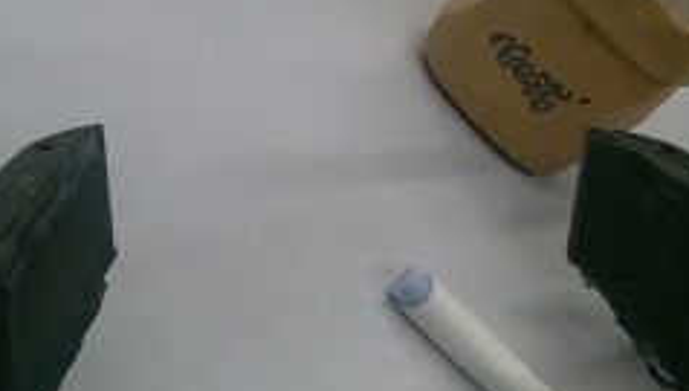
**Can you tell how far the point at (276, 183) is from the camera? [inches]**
7.0in

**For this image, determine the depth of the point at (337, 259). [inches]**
6.9in

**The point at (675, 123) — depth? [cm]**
37.2cm

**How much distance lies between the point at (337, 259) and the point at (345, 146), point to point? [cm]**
4.3cm

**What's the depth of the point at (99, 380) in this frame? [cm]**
12.3cm

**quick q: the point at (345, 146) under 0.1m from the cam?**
no

